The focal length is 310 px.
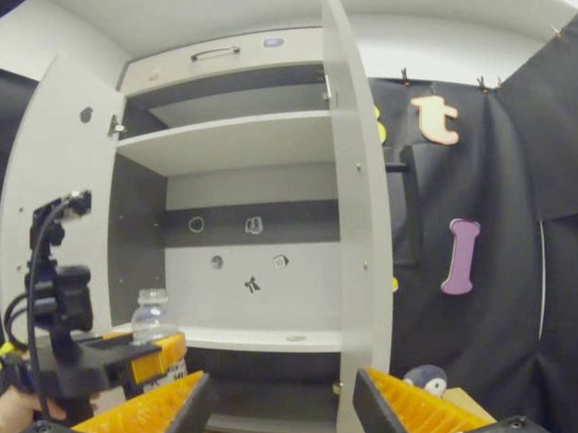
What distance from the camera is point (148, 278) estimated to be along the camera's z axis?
2.269 feet

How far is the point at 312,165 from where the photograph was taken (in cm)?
78.6

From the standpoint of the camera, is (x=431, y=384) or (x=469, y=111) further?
(x=469, y=111)

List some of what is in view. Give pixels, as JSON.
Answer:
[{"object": "bottle", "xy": [151, 312]}]

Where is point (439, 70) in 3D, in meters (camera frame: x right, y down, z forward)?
(0.696, -0.802, 1.121)

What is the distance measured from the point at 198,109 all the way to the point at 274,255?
47.6cm

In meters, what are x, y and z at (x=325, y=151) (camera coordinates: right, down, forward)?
(0.087, -0.178, 0.701)

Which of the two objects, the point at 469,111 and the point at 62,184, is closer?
the point at 62,184

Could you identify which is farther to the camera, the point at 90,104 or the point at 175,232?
the point at 175,232

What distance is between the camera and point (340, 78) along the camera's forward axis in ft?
1.088

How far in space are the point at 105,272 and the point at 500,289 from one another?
1248mm

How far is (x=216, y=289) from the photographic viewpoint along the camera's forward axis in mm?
766

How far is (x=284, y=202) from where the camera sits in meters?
0.783

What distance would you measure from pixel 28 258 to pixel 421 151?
1.168 metres

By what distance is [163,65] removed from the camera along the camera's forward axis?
1.900ft

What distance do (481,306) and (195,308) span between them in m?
0.998

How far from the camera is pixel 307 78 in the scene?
0.599m

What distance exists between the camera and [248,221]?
0.788 metres
